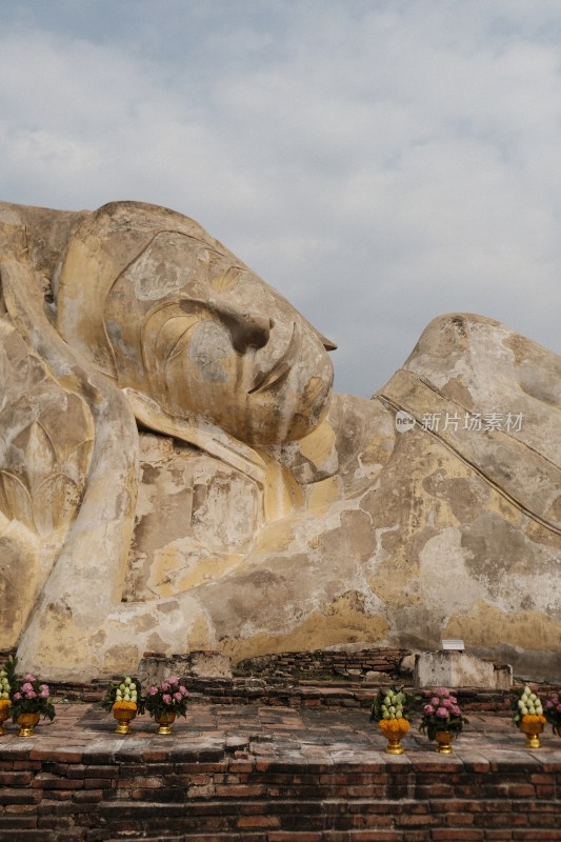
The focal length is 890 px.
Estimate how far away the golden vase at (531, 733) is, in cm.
498.0
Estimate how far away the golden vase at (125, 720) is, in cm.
523.4
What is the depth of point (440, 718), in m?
4.859
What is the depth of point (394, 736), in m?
4.832
